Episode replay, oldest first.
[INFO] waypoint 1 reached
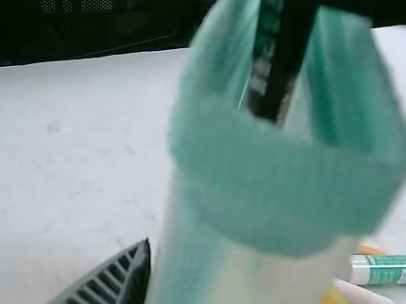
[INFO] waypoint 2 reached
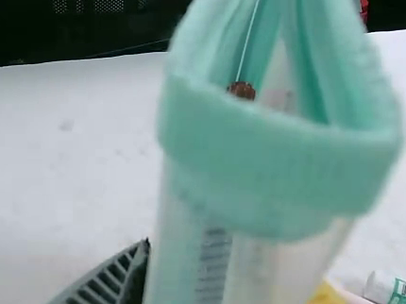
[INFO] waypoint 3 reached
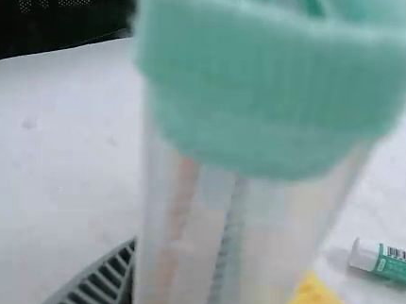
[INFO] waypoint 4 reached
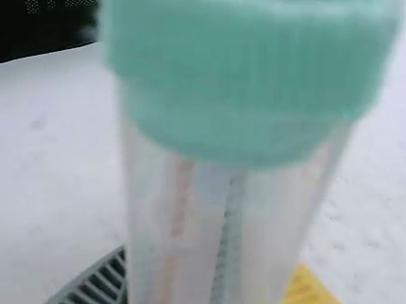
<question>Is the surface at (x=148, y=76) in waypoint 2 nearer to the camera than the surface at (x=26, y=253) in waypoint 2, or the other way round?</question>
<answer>the surface at (x=26, y=253) in waypoint 2</answer>
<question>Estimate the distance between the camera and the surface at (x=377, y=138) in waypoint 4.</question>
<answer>about 38.6 cm</answer>
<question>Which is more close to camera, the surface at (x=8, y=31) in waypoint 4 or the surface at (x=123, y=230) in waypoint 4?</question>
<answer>the surface at (x=123, y=230) in waypoint 4</answer>
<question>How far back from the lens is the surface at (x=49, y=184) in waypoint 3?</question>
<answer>about 33.0 cm</answer>
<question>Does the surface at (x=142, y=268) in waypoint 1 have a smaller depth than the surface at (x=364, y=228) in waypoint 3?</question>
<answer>yes</answer>
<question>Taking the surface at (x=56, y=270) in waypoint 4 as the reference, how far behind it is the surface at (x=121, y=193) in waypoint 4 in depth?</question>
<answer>about 5.2 cm</answer>
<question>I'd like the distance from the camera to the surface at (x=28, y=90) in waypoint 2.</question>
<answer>about 43.6 cm</answer>
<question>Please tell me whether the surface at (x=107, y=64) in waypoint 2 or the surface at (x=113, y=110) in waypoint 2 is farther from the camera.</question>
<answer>the surface at (x=107, y=64) in waypoint 2</answer>
